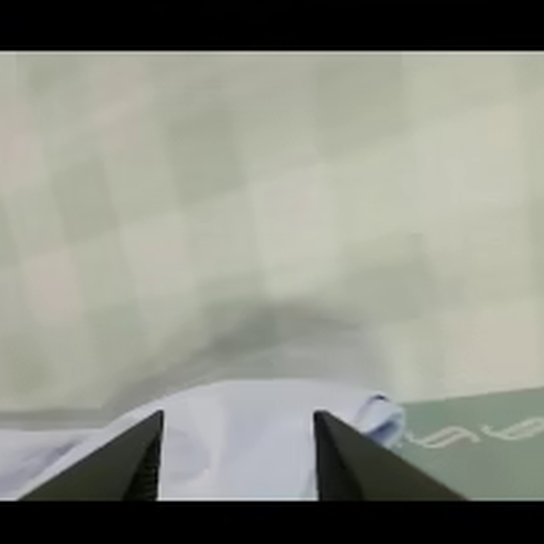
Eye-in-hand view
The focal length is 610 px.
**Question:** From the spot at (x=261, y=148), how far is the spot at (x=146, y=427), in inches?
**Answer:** Roughly 7 in

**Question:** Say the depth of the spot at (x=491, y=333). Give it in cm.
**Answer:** Roughly 28 cm

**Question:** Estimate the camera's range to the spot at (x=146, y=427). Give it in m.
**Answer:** Roughly 0.17 m

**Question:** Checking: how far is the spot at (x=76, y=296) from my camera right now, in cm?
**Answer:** Roughly 36 cm

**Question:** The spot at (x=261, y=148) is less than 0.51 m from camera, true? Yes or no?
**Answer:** Yes

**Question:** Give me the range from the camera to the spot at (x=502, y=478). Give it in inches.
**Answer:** Roughly 12 in

